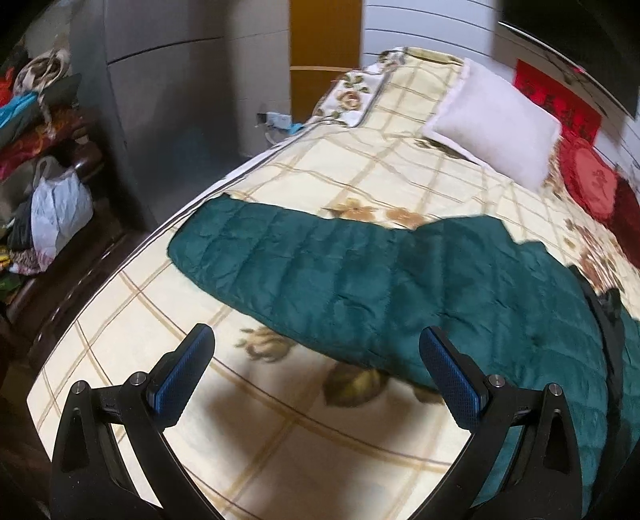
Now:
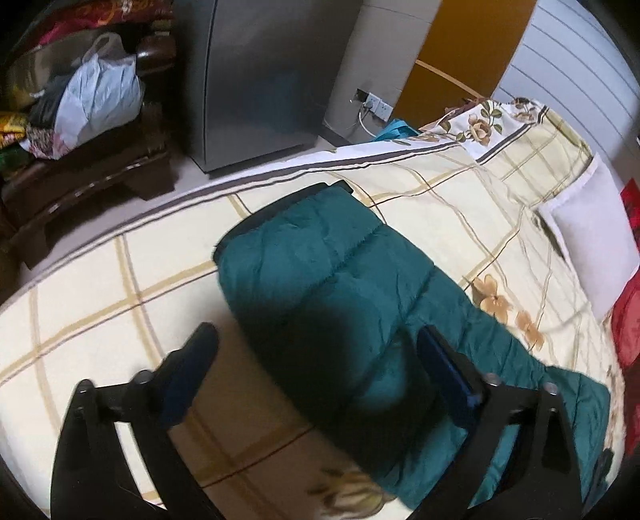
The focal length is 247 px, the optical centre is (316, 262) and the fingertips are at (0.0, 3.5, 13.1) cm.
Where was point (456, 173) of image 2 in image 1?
[309, 147]
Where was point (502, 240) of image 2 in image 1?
[360, 172]
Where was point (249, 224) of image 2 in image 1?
[178, 232]
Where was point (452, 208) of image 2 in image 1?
[307, 172]
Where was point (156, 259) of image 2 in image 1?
[141, 269]
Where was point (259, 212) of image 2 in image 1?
[182, 226]
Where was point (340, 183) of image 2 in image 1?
[222, 194]
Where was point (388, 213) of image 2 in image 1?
[257, 196]
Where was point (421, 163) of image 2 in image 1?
[284, 154]
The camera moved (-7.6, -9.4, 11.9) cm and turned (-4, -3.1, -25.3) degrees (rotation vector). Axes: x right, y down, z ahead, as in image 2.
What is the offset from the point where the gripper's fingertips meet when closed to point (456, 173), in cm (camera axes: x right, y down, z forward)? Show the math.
Same point in image 1: (309, 147)
Lens distortion: too large to triangulate
Depth by eye ≈ 26.5 cm
Right of the camera ≈ 17.9 cm
Down from the camera ≈ -11.5 cm
Offset = (right, down, depth) - fingertips = (17.9, -11.5, 26.5) - (0.0, 3.5, 13.1) = (17.9, -15.0, 13.4) cm
If I closed now, would that point be between the fingertips? no
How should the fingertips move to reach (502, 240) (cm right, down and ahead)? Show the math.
Same point in image 1: (360, 172)
Lens distortion: too large to triangulate
Depth by eye ≈ 23.9 cm
Right of the camera ≈ 22.7 cm
Down from the camera ≈ -2.7 cm
Offset = (right, down, depth) - fingertips = (22.7, -2.7, 23.9) - (0.0, 3.5, 13.1) = (22.7, -6.2, 10.8) cm
If I closed now, would that point be between the fingertips? no
